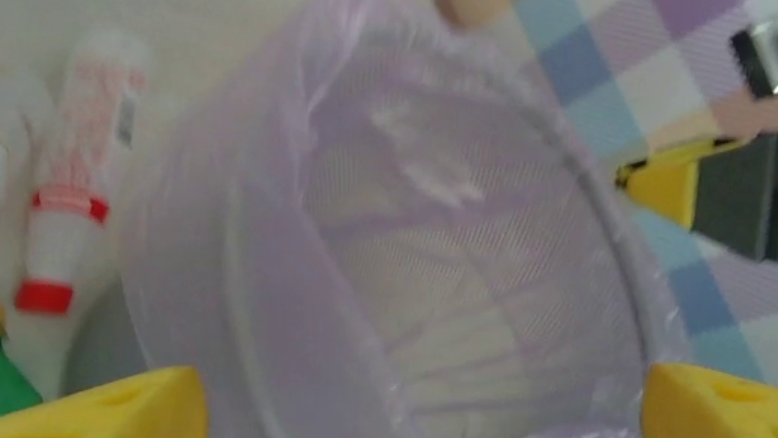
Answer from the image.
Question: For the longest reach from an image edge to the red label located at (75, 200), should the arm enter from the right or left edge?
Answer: right

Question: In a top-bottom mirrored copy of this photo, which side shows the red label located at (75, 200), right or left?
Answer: left

